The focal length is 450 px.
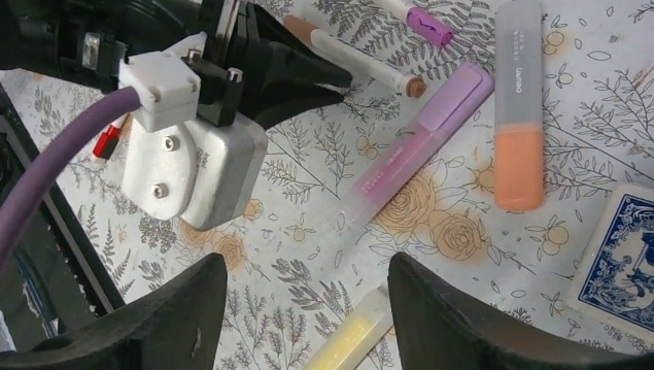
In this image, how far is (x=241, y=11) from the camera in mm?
197

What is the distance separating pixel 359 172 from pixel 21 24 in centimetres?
19.9

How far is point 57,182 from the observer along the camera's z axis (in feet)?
1.525

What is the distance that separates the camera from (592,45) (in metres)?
0.248

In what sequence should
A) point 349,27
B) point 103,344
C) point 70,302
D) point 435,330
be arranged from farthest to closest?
point 70,302 > point 349,27 > point 435,330 > point 103,344

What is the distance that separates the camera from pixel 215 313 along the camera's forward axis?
0.129 metres

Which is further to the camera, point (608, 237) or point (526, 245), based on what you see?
point (526, 245)

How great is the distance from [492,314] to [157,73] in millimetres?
111

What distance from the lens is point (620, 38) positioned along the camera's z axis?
0.242m

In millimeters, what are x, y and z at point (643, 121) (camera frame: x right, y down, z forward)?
(160, -32, 231)

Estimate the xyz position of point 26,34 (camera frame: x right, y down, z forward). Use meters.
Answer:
(-0.131, -0.065, 0.190)

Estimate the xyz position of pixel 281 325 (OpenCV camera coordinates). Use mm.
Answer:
(-32, 99, 309)

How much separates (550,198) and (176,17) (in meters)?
0.212

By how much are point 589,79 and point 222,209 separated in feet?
0.680

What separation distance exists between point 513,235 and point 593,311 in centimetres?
5.5

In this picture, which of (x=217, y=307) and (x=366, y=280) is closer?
(x=217, y=307)

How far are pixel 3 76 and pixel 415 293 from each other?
0.636 metres

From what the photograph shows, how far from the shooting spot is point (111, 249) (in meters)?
0.404

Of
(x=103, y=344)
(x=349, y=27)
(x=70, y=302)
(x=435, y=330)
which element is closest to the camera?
(x=103, y=344)

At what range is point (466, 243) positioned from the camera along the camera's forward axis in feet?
0.857

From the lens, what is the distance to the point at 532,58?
248 mm

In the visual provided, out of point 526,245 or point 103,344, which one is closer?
point 103,344

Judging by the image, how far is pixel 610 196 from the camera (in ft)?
0.715
